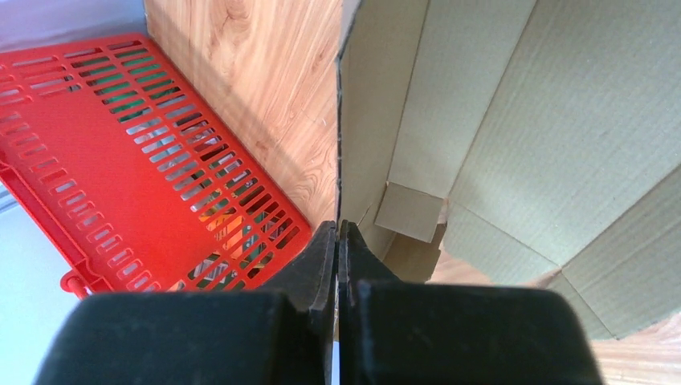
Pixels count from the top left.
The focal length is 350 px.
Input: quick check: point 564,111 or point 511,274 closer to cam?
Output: Point 564,111.
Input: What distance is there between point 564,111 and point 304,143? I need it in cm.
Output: 25 centimeters.
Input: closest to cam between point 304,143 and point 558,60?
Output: Point 558,60.
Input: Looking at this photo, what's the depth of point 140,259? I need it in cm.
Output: 36 centimeters.
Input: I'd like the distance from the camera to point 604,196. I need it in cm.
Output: 18 centimeters.
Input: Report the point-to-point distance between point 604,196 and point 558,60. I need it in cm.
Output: 8 centimeters.
